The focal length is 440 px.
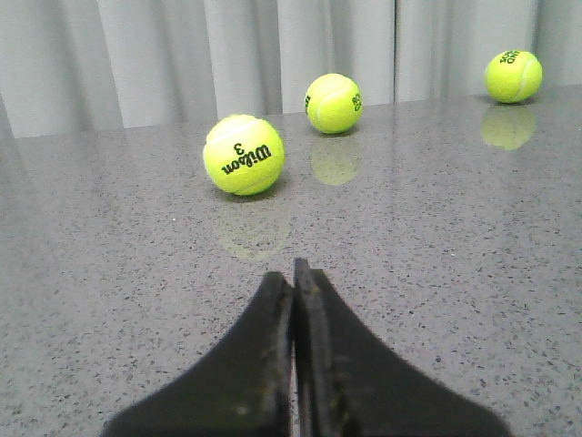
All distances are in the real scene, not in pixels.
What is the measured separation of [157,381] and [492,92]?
54.2 cm

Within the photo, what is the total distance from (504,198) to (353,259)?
0.452 feet

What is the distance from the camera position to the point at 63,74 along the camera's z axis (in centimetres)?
60.2

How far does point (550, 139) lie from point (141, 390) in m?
0.427

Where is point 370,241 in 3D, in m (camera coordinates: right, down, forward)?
(0.052, 0.028, 0.292)

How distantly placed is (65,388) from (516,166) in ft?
1.200

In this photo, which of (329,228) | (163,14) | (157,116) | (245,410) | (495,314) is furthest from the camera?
(157,116)

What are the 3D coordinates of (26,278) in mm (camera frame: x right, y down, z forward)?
(-171, 51, 290)

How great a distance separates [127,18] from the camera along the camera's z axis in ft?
1.885

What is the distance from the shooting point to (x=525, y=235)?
283mm

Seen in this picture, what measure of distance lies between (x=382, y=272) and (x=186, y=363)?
11.9cm

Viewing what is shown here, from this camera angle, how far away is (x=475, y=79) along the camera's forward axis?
65.0cm

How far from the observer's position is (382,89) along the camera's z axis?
63.6cm

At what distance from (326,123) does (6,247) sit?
0.325 metres

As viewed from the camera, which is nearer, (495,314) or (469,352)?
(469,352)

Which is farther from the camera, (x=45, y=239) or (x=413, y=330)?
(x=45, y=239)

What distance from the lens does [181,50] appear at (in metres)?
0.612

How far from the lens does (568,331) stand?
204 millimetres

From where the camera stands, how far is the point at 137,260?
297mm

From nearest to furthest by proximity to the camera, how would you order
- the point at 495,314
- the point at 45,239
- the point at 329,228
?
1. the point at 495,314
2. the point at 329,228
3. the point at 45,239

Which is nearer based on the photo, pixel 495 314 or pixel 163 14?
pixel 495 314

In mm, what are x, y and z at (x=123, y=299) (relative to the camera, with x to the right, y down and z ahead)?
(-97, 58, 258)

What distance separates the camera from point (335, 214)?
1.095 ft
